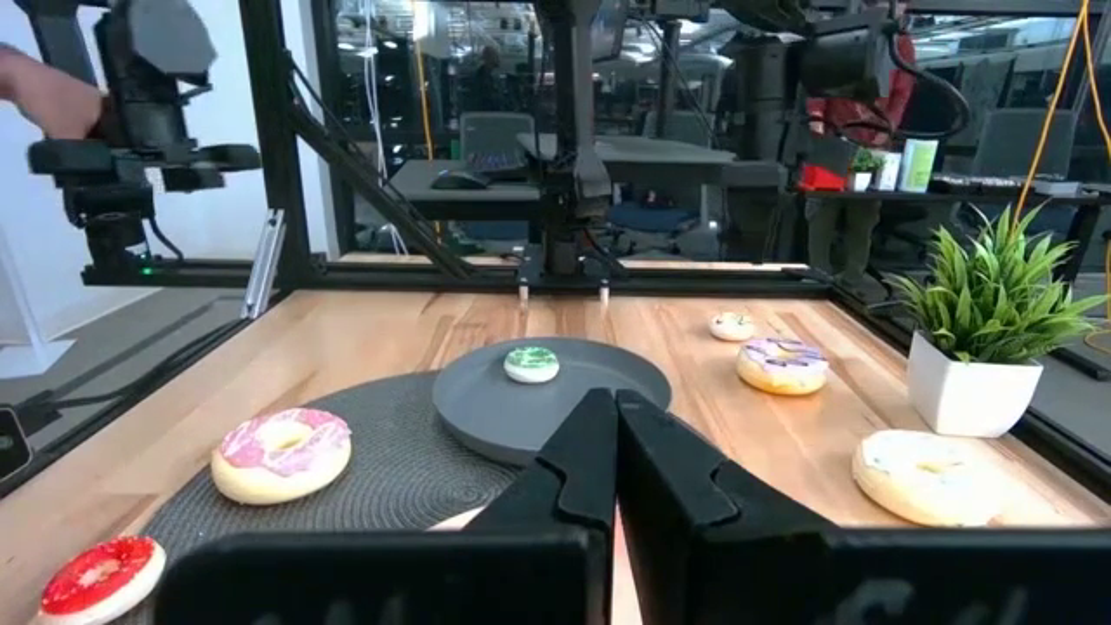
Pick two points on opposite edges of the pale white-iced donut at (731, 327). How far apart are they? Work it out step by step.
Real size ≈ 5.0 cm
Edge pixels: (710, 327), (754, 327)
Size in the image = 754 − 710 = 44 px
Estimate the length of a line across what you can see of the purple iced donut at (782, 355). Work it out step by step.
Real size ≈ 6.8 cm
Edge pixels: (747, 355), (820, 355)
Size in the image = 820 − 747 = 73 px
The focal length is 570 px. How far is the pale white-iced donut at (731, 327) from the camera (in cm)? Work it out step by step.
Distance = focal length × real size / size in the image = 570 × 5.0 / 44 = 64.8 cm
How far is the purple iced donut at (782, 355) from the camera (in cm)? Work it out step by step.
Distance = focal length × real size / size in the image = 570 × 6.8 / 73 = 53.1 cm
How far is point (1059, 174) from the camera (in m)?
2.726
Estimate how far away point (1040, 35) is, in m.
3.339
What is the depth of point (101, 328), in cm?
256.8
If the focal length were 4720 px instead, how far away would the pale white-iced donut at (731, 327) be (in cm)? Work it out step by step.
Distance = focal length × real size / size in the image = 4720 × 5.0 / 44 = 536.4 cm
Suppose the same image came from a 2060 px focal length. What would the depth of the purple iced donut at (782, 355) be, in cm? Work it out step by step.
Distance = focal length × real size / size in the image = 2060 × 6.8 / 73 = 191.9 cm
